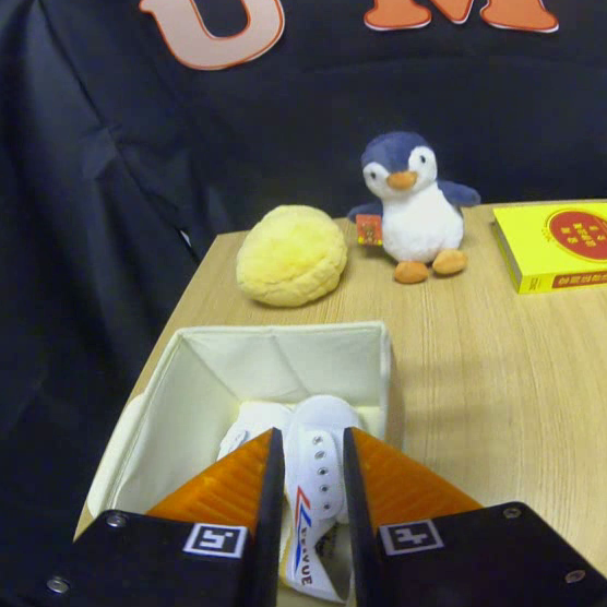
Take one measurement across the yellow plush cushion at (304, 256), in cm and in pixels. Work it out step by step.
Physical size: about 15.0 cm
Endpoints: (236, 256), (347, 256)
Size in the image = 347 - 236 = 111 px
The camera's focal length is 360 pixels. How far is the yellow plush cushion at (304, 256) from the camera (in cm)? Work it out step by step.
Depth = focal length * physical size / size in the image = 360 * 15.0 / 111 = 48.6 cm
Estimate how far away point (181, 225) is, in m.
0.910
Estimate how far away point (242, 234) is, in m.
0.744
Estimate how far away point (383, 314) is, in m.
0.464
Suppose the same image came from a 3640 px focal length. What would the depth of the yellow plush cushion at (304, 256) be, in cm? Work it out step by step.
Depth = focal length * physical size / size in the image = 3640 * 15.0 / 111 = 491.9 cm
